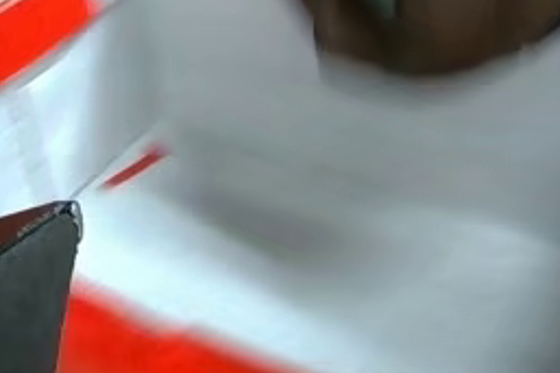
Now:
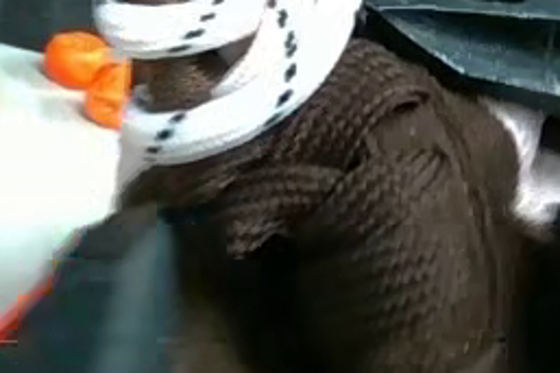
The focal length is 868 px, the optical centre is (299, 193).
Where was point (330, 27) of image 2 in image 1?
out of view
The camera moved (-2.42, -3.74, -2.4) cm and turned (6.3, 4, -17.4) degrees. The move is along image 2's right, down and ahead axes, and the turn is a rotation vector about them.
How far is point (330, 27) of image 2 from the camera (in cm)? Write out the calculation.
Same point in image 1: out of view, so can't triangulate
Depth ≈ 9.3 cm
